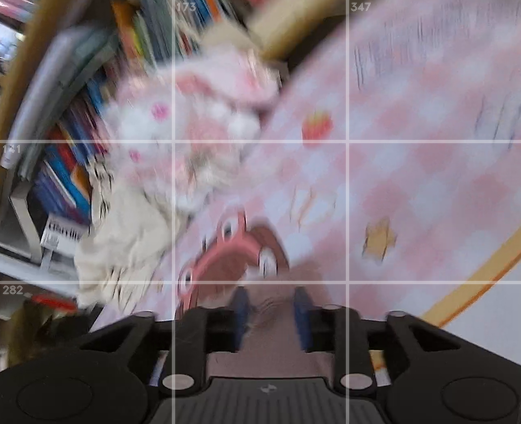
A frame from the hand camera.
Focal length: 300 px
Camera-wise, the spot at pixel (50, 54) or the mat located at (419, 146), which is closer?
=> the mat located at (419, 146)
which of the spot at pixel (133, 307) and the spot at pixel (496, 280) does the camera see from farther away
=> the spot at pixel (133, 307)
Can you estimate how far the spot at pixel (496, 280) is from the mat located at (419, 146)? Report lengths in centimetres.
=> 11.1 centimeters
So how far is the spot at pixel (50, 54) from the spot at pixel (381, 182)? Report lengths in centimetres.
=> 37.9 centimeters
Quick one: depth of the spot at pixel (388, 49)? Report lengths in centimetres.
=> 24.9 centimeters
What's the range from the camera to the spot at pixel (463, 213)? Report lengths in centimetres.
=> 15.6 centimeters
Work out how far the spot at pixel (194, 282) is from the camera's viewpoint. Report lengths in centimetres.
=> 35.5 centimeters
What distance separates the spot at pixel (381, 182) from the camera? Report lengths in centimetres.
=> 21.2 centimeters
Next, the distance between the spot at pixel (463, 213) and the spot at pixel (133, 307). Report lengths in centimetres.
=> 49.6 centimeters
